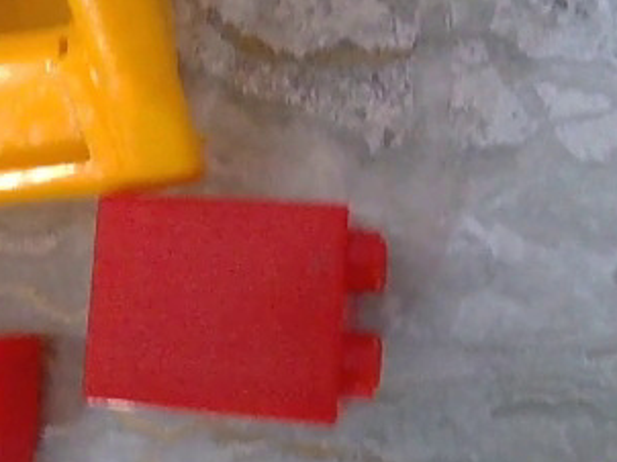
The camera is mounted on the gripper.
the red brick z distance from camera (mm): 116
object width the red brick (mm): 39
